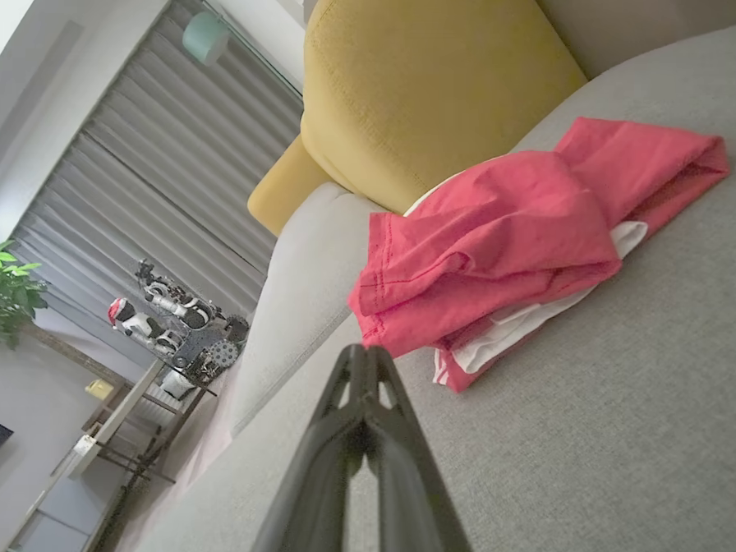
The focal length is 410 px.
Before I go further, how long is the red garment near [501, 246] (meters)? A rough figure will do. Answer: 0.22m
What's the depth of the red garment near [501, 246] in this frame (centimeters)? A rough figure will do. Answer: 22cm
